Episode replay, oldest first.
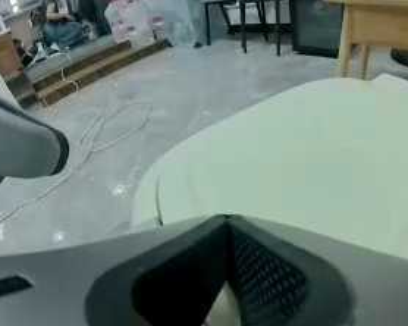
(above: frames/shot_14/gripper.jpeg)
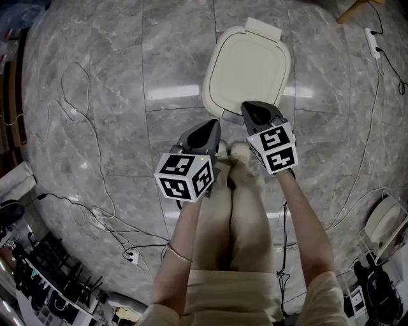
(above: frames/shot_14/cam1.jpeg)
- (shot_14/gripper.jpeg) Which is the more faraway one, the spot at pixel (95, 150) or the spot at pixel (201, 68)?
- The spot at pixel (201, 68)
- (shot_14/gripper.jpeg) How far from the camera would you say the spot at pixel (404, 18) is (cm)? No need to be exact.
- About 32 cm
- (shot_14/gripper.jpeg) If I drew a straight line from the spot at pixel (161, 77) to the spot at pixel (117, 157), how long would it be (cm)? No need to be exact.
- About 87 cm
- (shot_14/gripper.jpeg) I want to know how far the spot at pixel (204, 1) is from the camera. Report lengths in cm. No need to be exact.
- About 158 cm
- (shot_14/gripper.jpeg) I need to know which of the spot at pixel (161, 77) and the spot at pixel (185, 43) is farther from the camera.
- The spot at pixel (185, 43)
